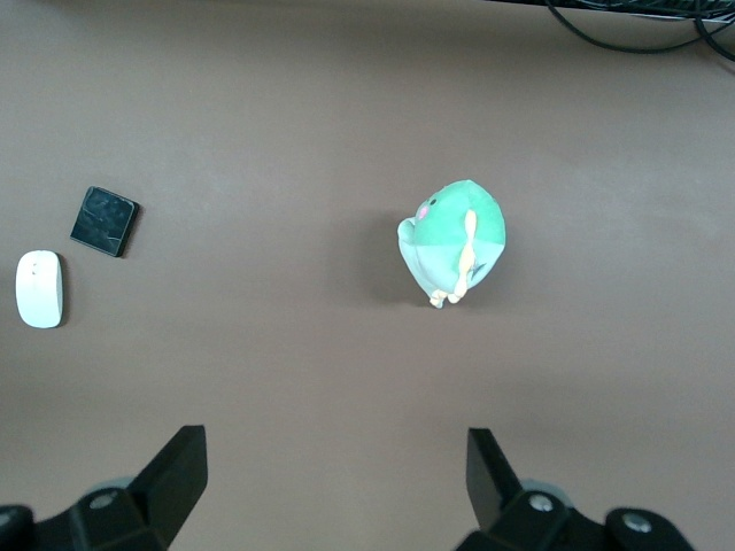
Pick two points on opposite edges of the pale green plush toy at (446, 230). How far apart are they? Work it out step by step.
Real size ~ 10.6 cm
Edge pixels: (425, 202), (482, 277)
Size in pixels = sqrt((482 - 425)**2 + (277 - 202)**2) = 94 px
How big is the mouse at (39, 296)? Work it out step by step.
Real size ~ 11.3 cm
Edge pixels: (39, 250), (39, 327)
Size in pixels = 327 - 250 = 77 px
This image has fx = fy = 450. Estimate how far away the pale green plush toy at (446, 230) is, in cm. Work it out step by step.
Depth = focal length * real size / size in pixels = 450 * 10.6 / 94 = 50.7 cm
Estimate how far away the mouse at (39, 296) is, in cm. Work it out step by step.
Depth = focal length * real size / size in pixels = 450 * 11.3 / 77 = 66.0 cm
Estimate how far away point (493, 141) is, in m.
0.650
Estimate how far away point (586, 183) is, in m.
0.654
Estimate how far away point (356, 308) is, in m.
0.660
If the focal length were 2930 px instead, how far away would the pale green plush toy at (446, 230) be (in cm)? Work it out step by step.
Depth = focal length * real size / size in pixels = 2930 * 10.6 / 94 = 330.4 cm
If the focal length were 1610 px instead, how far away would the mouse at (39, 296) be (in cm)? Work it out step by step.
Depth = focal length * real size / size in pixels = 1610 * 11.3 / 77 = 236.3 cm
